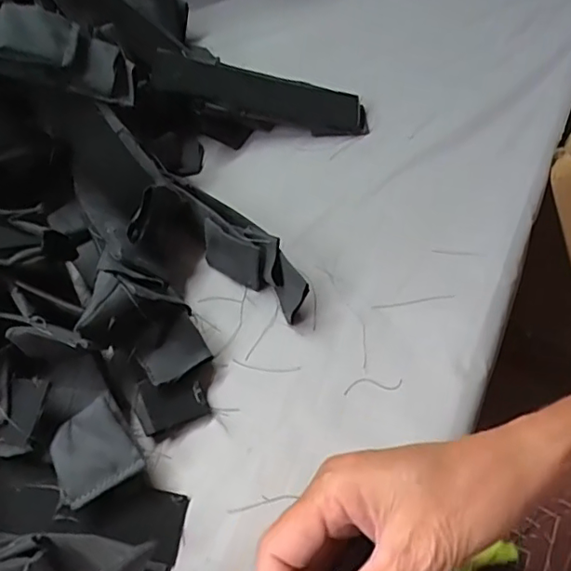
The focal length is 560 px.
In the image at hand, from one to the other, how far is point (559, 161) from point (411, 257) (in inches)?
6.08

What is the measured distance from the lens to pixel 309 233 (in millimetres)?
445

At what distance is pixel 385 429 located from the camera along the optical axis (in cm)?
36.0

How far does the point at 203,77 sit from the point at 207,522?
360mm

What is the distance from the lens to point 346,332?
39.9 centimetres

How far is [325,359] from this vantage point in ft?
1.273

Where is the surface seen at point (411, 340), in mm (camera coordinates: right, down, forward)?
(87, 38, 386)

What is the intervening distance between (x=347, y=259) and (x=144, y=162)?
169 mm

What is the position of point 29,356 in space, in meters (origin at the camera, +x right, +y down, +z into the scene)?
(-0.165, 0.046, 0.360)

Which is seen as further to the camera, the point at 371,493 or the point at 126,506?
the point at 126,506

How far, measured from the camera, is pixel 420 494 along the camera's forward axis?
8.79 inches

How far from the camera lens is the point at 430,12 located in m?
0.602

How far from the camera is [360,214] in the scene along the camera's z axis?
1.516ft

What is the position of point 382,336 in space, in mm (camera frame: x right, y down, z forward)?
(68, 36, 392)

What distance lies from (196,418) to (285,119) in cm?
28.2

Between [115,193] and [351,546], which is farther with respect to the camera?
[115,193]

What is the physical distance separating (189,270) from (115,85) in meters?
0.147

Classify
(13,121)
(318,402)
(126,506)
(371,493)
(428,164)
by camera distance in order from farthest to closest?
(428,164), (13,121), (318,402), (126,506), (371,493)

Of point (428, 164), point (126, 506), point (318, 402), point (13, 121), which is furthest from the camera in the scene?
point (428, 164)

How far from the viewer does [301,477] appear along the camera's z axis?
343 mm

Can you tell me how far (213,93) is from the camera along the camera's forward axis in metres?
0.487

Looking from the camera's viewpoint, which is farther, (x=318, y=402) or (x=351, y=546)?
(x=318, y=402)

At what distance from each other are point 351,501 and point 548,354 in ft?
1.478
